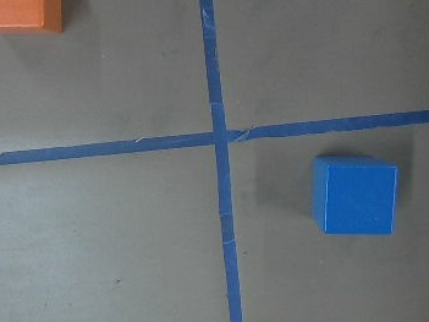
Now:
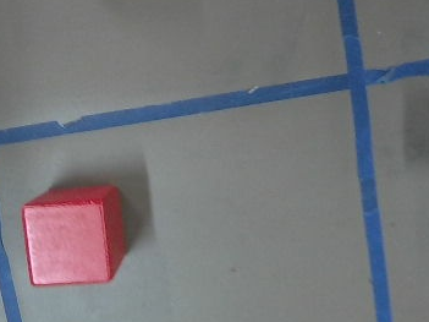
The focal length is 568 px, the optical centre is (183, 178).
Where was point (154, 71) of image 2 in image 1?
[61, 120]
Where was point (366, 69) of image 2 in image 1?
[227, 129]
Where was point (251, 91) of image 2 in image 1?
[137, 141]
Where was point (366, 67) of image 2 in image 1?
[227, 128]
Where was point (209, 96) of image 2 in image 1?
[104, 142]
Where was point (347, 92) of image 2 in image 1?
[212, 146]
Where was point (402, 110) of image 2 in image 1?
[255, 163]
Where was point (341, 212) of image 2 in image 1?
[205, 240]
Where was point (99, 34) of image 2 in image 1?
[18, 88]
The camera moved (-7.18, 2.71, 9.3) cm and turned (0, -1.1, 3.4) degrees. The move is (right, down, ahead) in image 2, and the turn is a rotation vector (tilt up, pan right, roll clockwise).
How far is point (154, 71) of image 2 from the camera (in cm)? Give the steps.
In image 1: (61, 120)
Lens distortion: small
Without the rotation = (61, 120) rotated by (0, 1.1, -3.4) degrees = (69, 127)
Shift in x = 69 - 154 = -85 px
Pixels from centre = 69 - 183 = -114 px
Depth = (focal length * move right - pixels from centre * move ahead) / shift = (568 * (-7.18) - (-114) * 9.3) / (-85) = (-4078.24 - (-1060.2)) / (-85) = -3018.04 / (-85) = 35.5 cm
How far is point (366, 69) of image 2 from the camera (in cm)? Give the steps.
In image 1: (227, 129)
Lens distortion: small
Without the rotation = (227, 129) rotated by (0, 1.1, -3.4) degrees = (235, 126)
Shift in x = 235 - 366 = -131 px
Pixels from centre = 235 - 183 = 52 px
Depth = (focal length * move right - pixels from centre * move ahead) / shift = (568 * (-7.18) - 52 * 9.3) / (-131) = (-4078.24 - 483.6) / (-131) = -4561.84 / (-131) = 34.8 cm
